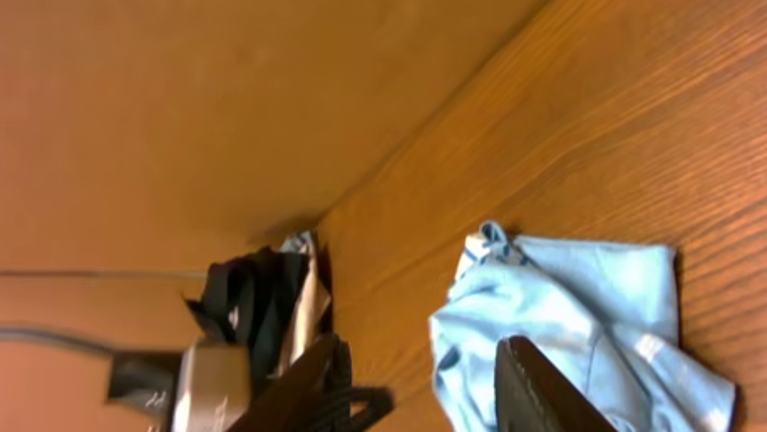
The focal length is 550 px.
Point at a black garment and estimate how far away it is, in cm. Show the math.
Position in the image: (245, 308)
Endpoints: (202, 295), (289, 322)
Size in pixels = √((289 - 202)² + (322 - 295)²) = 91 px
Actual size ≈ 14.2 cm
Depth = focal length × actual size / size in pixels = 550 × 14.2 / 91 = 85.8 cm
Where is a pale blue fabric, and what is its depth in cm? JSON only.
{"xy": [576, 293], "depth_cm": 42.7}
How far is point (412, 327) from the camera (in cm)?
62.7
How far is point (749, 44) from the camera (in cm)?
35.6
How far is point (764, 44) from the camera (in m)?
0.35
